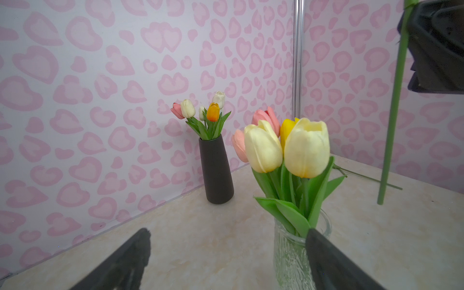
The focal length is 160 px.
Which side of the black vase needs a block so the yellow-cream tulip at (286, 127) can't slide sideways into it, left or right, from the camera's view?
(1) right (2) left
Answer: 1
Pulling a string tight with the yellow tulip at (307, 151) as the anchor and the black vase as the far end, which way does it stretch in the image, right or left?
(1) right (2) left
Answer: 2
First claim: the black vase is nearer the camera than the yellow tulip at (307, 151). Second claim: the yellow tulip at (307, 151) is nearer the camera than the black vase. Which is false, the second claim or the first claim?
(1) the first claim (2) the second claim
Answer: 1
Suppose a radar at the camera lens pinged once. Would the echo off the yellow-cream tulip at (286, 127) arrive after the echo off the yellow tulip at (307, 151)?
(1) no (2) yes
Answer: 2
